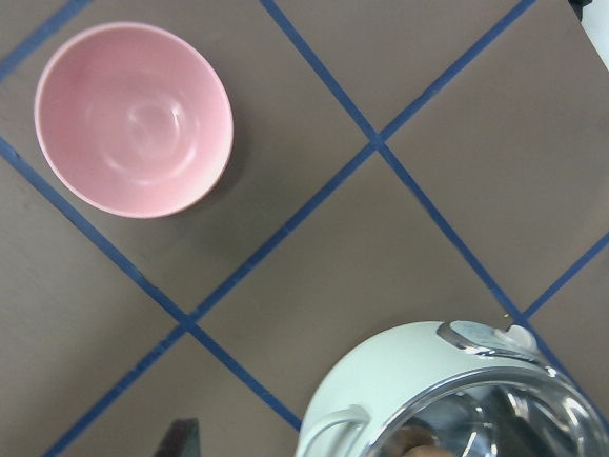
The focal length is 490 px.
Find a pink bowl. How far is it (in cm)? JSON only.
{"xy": [134, 128], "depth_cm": 39.0}
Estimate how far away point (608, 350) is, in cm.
54.5
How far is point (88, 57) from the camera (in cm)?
36.3
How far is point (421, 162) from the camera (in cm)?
45.9
